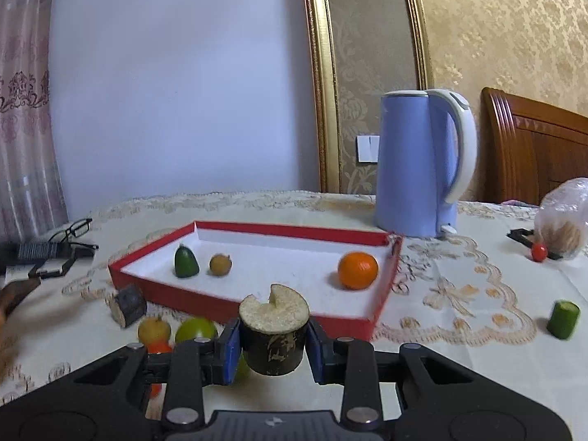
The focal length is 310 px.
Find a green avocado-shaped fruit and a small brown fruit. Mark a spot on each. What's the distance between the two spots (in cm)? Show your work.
Green avocado-shaped fruit: at (186, 266), depth ≈ 36.6 cm
Small brown fruit: at (220, 262), depth ≈ 36.0 cm
Offset in the image plane ≈ 4.4 cm
Depth offset = 36.6 − 36.0 = 0.6 cm
Total distance = √(offset in the image plane² + depth offset²) = √(4.4² + 0.6²) = 4.4 cm
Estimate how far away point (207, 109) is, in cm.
103.3
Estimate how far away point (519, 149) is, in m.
0.783
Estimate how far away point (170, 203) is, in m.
0.804
